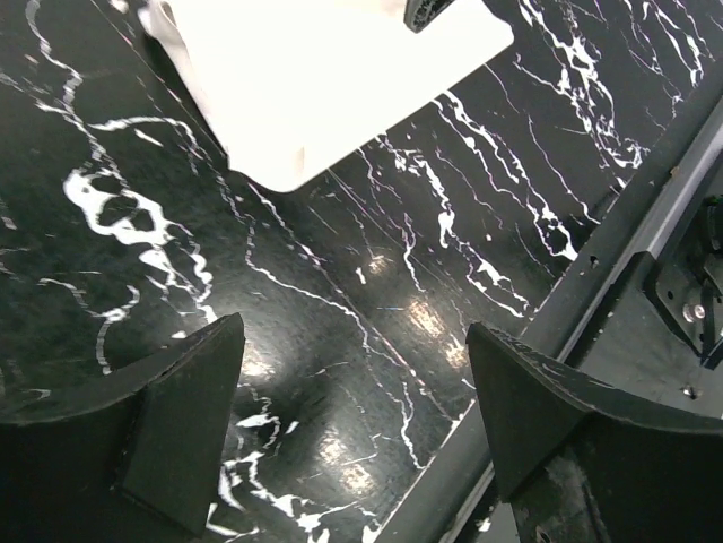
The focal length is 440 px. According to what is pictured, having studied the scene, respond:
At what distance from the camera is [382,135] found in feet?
0.79

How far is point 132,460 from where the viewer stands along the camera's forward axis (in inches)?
2.99

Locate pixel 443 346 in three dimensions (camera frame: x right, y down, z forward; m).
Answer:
(0.042, 0.037, 0.231)

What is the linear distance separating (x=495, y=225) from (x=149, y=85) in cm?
19.5

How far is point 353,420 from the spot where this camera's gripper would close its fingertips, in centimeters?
7.3

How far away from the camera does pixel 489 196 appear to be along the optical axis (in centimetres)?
26.4

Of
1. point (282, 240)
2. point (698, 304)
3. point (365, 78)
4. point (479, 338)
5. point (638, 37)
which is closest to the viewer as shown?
point (479, 338)

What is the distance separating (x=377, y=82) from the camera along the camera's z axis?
24.5cm

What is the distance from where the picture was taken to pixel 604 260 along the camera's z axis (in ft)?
1.05

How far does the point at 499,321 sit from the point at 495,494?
0.298 feet

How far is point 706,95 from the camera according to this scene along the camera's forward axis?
1.366 feet

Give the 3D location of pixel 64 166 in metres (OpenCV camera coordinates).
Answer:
(-0.120, -0.044, 0.175)

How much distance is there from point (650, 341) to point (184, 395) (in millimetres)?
304

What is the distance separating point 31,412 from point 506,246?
240 mm

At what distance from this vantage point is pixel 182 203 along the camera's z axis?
0.19 metres

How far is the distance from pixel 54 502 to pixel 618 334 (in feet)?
1.00

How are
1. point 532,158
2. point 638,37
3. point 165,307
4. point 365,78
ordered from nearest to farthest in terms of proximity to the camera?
point 165,307
point 365,78
point 532,158
point 638,37

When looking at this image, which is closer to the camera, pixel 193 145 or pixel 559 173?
pixel 193 145

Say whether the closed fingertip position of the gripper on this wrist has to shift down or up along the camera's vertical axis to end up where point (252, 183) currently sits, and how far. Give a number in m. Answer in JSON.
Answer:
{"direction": "up", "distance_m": 0.062}

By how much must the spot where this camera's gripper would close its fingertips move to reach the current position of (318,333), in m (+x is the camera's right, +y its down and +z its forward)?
(-0.019, 0.007, 0.056)

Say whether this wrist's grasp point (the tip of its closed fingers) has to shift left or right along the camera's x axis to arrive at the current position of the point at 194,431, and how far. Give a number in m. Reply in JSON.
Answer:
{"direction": "left", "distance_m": 0.038}

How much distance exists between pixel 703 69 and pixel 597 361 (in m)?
0.32

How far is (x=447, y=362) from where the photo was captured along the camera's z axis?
230 mm

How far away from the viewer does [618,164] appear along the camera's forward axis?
0.32 m

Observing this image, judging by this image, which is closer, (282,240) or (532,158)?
(282,240)

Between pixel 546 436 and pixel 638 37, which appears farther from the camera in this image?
pixel 638 37

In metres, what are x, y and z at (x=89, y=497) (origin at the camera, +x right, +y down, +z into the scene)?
(-0.040, 0.033, 0.064)
